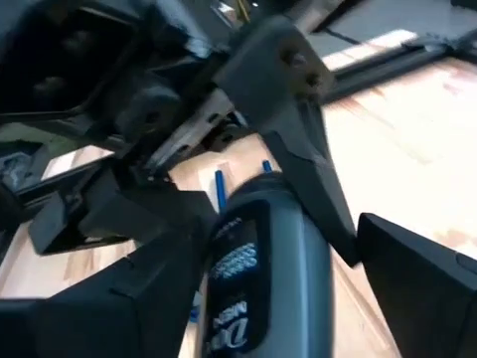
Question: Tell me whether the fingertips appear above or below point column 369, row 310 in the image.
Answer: above

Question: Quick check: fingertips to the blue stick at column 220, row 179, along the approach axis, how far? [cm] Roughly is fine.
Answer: 30 centimetres

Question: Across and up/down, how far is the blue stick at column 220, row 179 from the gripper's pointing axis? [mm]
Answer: 58 millimetres to the left and 95 millimetres down

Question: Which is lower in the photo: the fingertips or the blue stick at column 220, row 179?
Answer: the fingertips

